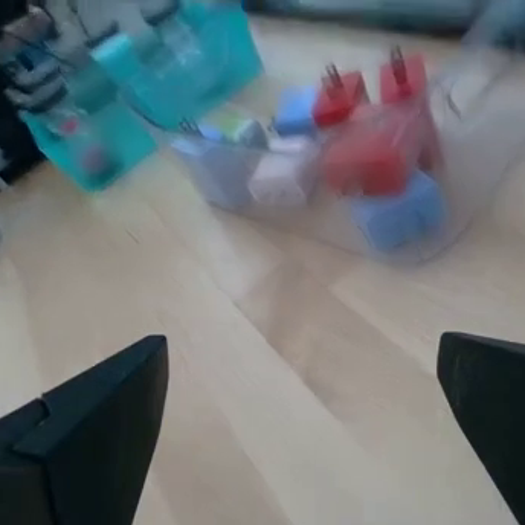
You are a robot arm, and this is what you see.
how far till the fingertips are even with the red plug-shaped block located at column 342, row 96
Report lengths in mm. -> 245
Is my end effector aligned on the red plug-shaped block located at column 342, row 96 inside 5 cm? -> Nope.
